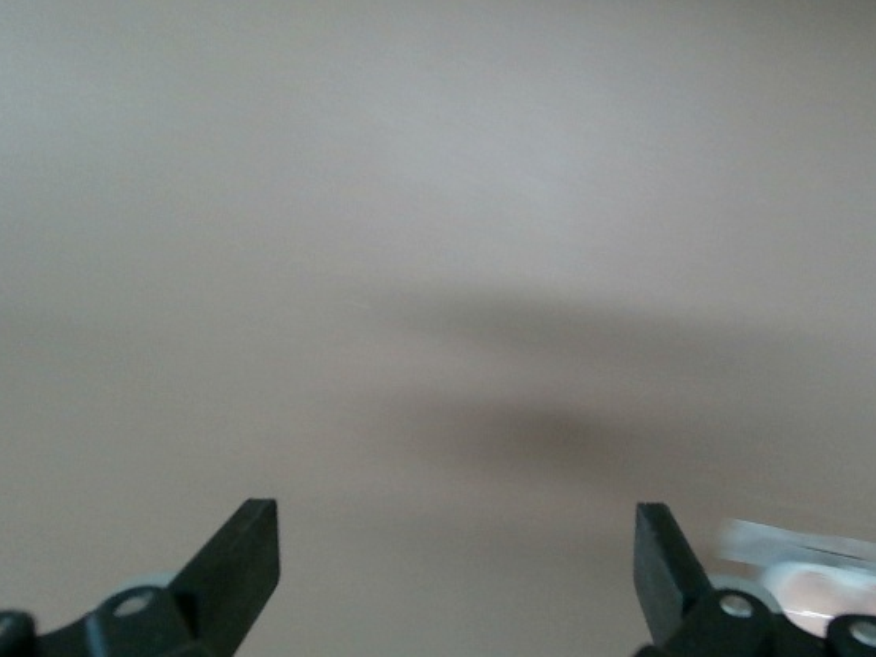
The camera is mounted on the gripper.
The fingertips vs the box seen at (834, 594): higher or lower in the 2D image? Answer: higher
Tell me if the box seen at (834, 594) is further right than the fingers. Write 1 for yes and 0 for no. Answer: 1
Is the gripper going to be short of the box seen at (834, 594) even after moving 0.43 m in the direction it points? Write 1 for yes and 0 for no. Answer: 0
